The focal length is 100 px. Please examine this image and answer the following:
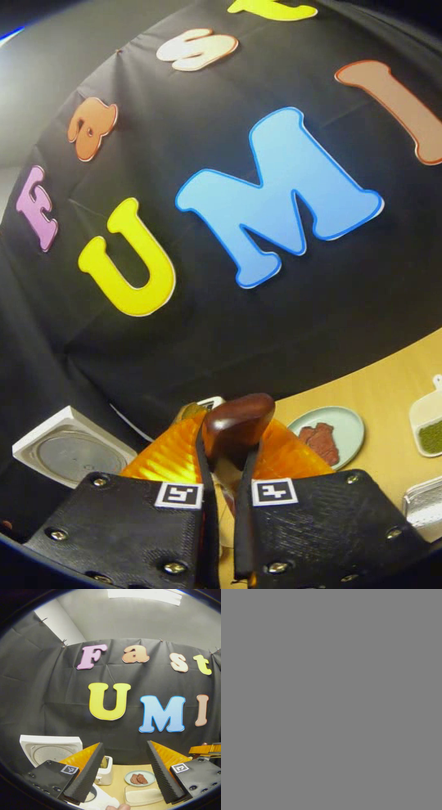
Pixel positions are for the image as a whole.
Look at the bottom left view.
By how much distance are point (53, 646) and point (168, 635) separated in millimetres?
2337

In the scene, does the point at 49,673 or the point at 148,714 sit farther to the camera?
the point at 49,673

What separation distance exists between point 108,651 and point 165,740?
1.056m

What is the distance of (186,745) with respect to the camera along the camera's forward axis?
54.0 centimetres

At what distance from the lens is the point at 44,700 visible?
0.865 meters

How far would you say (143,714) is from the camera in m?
0.700

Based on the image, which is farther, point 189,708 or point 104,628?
point 104,628

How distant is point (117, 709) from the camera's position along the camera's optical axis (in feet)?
2.451

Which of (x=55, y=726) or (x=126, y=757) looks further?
(x=55, y=726)

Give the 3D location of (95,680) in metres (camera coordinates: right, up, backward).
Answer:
(-0.140, 0.189, -0.850)

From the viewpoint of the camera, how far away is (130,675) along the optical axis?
782 mm

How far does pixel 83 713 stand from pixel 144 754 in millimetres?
643

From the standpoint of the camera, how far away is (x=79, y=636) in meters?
1.852

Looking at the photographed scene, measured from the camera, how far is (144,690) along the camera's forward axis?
725 millimetres

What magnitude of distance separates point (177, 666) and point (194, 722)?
0.577 meters

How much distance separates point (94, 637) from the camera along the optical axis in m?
2.107

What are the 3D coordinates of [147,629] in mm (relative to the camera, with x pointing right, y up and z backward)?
(751, 1811, -1541)
